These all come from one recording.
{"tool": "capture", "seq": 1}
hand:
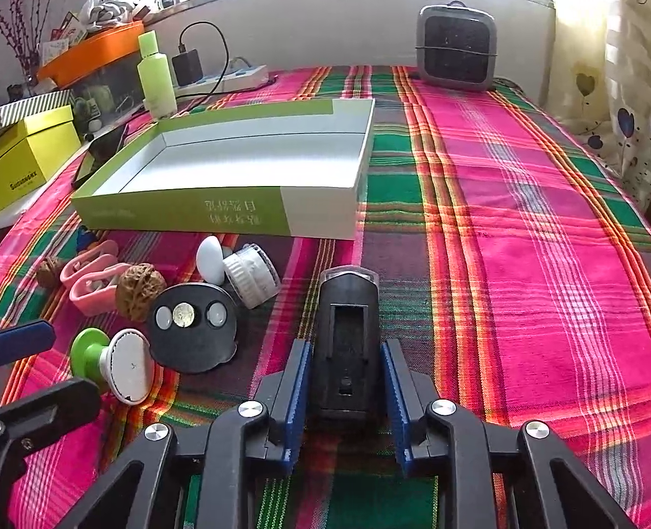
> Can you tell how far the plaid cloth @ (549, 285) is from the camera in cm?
13.7 cm
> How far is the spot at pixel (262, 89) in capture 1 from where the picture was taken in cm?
44.1 cm
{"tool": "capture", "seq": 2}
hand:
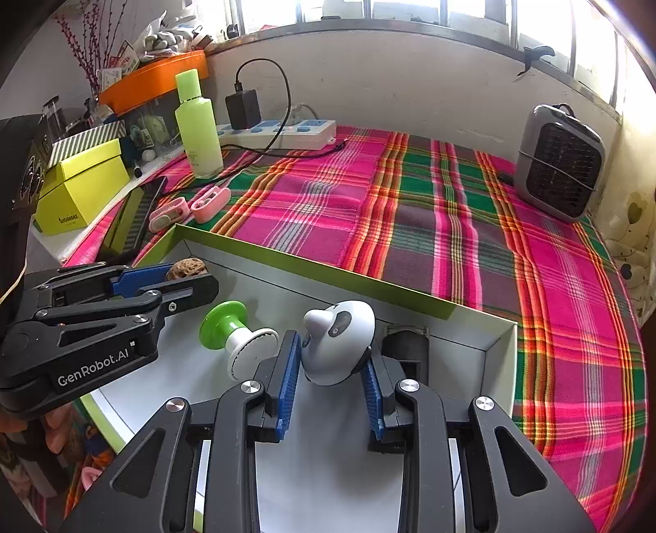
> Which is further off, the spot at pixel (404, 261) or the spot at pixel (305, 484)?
The spot at pixel (404, 261)
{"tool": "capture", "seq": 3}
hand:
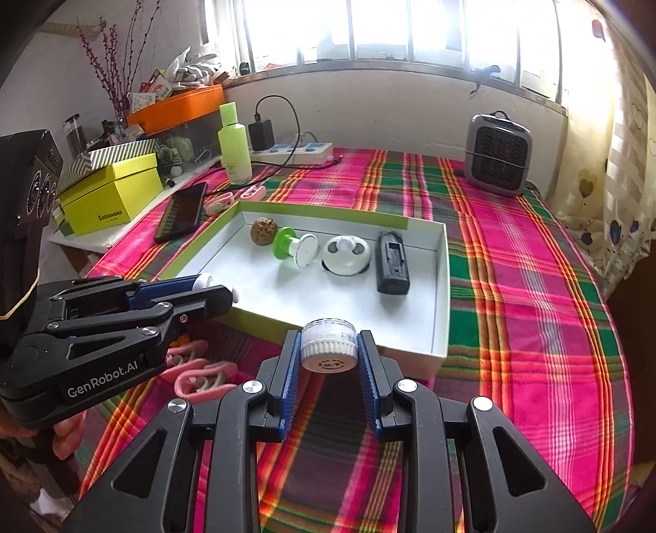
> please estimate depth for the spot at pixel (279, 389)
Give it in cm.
7.6 cm
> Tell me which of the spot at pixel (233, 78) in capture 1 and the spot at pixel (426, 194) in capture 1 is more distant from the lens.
The spot at pixel (233, 78) in capture 1
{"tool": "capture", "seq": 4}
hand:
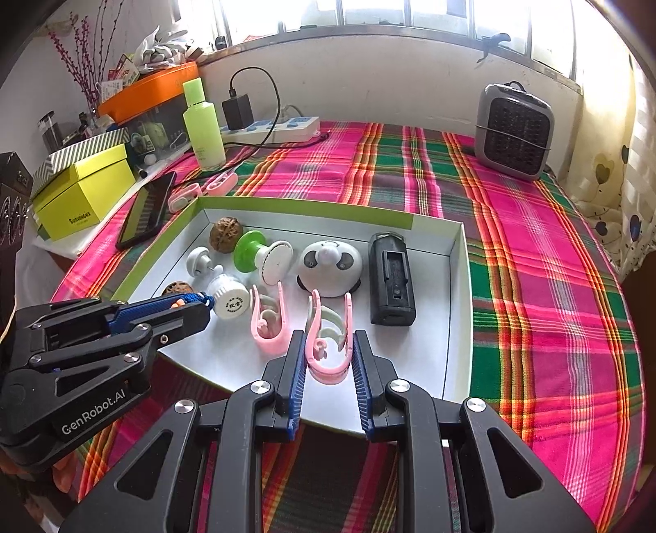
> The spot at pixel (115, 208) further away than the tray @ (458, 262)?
Yes
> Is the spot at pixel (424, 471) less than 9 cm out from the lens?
Yes
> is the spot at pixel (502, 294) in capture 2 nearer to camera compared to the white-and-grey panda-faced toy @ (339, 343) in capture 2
No
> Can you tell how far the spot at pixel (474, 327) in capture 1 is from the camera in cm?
12.7 cm
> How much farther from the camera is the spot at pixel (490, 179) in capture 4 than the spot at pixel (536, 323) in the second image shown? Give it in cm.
13.5 cm
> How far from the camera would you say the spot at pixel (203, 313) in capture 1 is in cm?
12.8 cm
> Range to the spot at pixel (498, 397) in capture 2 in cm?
8.8 cm
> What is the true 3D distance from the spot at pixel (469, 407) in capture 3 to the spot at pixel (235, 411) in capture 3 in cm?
7.3 cm
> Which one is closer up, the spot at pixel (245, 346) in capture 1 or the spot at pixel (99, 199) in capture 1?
The spot at pixel (245, 346) in capture 1
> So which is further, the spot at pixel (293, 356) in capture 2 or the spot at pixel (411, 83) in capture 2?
The spot at pixel (411, 83) in capture 2
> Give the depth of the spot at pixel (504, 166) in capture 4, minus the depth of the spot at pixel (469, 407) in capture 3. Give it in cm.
20.4 cm
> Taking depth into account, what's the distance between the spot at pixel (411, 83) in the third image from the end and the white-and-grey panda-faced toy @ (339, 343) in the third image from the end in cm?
48.0 cm
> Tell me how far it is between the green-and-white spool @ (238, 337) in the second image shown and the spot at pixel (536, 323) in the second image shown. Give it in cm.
19.6 cm
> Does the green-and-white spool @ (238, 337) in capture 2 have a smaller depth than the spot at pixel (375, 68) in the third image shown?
Yes
